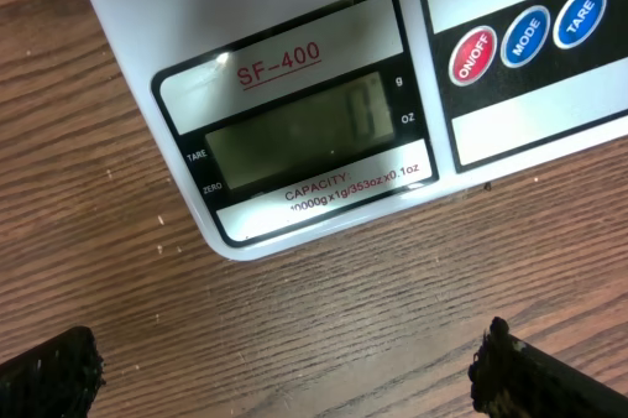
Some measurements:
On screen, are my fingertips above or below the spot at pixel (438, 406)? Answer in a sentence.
In the shot, the fingertips are above the spot at pixel (438, 406).
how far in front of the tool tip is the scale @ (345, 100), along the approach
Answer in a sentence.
Ignoring sideways offset, the scale @ (345, 100) is ahead of the fingertips along the gripper's axis by 4.1 cm.
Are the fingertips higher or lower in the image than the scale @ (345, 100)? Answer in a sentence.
In the image, the fingertips appear lower than the scale @ (345, 100).
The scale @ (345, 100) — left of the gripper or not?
no
